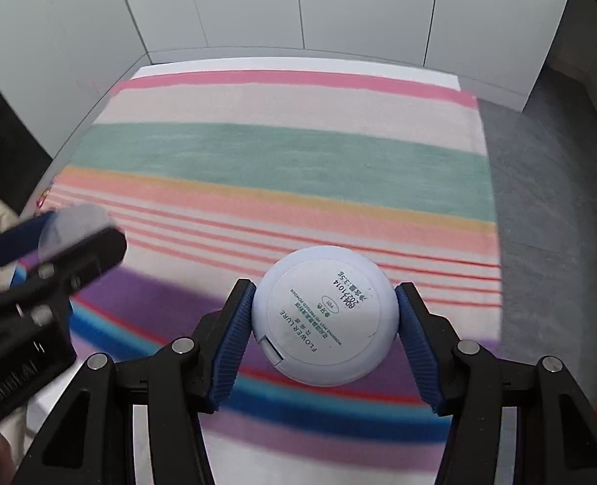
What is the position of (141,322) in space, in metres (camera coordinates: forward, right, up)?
(0.242, -0.142, -0.075)

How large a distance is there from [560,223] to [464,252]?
793 millimetres

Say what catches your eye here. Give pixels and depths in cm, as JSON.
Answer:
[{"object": "white round compact", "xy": [324, 315], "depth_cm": 10.6}]

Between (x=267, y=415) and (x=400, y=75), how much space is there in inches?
16.17

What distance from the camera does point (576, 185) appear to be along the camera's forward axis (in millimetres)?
714

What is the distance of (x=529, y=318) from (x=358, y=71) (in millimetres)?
708

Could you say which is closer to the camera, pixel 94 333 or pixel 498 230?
pixel 94 333

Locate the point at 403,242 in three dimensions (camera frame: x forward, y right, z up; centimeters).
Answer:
(24.6, 8.8, -0.1)

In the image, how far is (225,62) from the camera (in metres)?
0.399

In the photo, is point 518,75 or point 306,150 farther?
point 518,75

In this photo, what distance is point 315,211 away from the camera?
26.9 centimetres

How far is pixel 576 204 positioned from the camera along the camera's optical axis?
2.255ft

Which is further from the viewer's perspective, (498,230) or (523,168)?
(523,168)

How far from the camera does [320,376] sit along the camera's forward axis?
0.332 ft

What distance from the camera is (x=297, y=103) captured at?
334 mm

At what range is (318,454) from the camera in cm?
18.4

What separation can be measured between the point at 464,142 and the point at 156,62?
1.622 m

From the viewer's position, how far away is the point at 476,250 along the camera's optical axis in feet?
0.765
